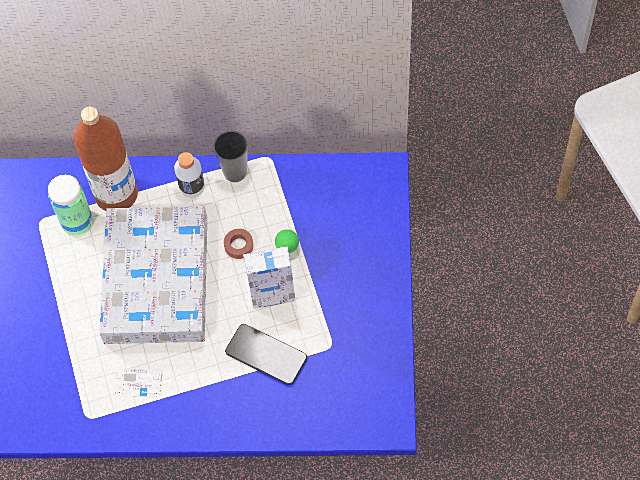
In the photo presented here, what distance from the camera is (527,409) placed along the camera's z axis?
363.5cm

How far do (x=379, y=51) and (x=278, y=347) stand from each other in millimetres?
700

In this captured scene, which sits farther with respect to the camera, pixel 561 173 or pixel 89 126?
pixel 561 173

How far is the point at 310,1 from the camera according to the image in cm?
295.6

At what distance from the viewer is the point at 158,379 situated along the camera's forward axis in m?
2.806

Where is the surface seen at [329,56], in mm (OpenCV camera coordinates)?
(20, -387, 3134)

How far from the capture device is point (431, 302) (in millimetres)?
3768

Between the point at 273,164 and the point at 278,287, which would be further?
the point at 273,164

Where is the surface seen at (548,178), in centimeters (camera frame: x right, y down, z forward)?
(60.2, -16.2, 391.3)

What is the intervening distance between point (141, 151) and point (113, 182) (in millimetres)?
652

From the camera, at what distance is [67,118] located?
3.366 m

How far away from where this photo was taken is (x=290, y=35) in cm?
306.4

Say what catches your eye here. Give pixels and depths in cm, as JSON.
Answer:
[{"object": "cup", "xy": [232, 155], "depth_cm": 298.3}, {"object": "phone", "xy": [266, 354], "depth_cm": 281.3}]

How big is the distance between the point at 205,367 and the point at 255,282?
198 millimetres

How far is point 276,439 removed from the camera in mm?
2748

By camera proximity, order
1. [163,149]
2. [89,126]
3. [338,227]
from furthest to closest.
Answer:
1. [163,149]
2. [338,227]
3. [89,126]

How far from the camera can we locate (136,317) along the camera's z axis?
9.203 feet

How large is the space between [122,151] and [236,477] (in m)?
1.085
